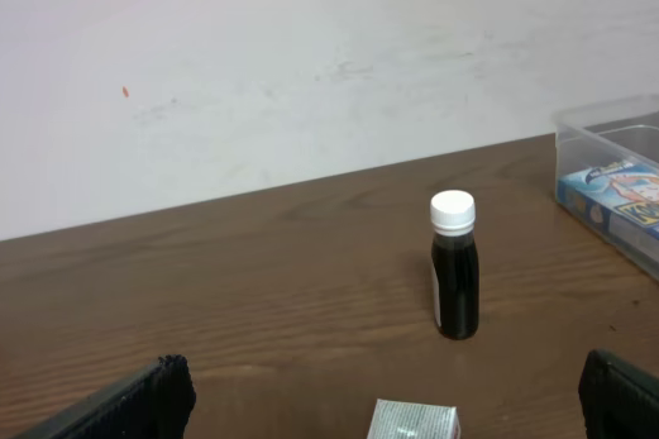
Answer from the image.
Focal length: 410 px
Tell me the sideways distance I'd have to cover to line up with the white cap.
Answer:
Right 2.0 inches
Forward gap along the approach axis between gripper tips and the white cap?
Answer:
7.3 inches
